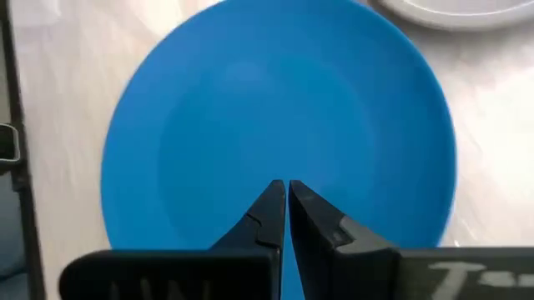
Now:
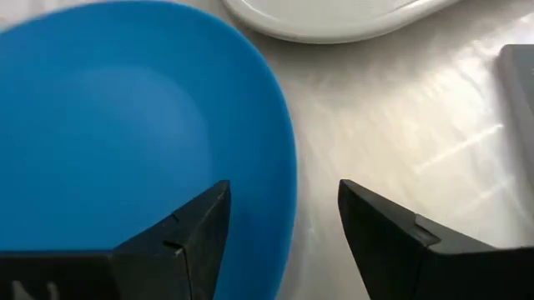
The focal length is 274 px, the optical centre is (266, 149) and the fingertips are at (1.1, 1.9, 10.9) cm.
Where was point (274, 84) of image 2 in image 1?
[434, 83]
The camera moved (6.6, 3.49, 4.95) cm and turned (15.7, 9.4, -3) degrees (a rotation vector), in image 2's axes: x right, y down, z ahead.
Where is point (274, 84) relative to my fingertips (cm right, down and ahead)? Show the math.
Same point in image 1: (434, 83)
Lens distortion: small
With the camera's turn undone = (434, 83) rotated by (-15.7, -9.4, 3) degrees = (375, 168)
Shift in x = 375 - 274 = 101 px
Pixels from centre = 375 - 266 = 109 px
Depth = (focal length * move right - pixels from centre * move ahead) / shift = (274 * 6.6 - 109 * 4.95) / 101 = (1808.4 - 539.55) / 101 = 1268.85 / 101 = 12.6 cm
Right of the camera = (x - centre x) * depth / focal length = (274 - 266) * 12.6 / 274 = 0.4 cm
Down from the camera = (y - centre y) * depth / focal length = (84 - 149) * 12.6 / 274 = -3.0 cm
Offset = (right, down, depth) - fingertips = (0.4, -3.0, 12.6) - (1.1, 1.9, 10.9) = (-0.7, -4.9, 1.7) cm
Between the fingers? no
